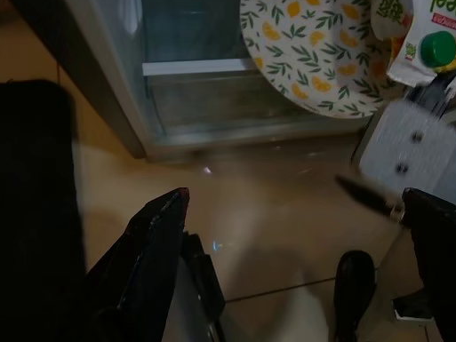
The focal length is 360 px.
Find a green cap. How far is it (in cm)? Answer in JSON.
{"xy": [438, 51], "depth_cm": 22.3}
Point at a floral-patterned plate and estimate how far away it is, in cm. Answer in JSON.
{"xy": [309, 38], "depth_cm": 26.9}
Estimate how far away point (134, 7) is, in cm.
24.7
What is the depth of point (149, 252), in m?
0.076
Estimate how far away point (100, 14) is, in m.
0.148
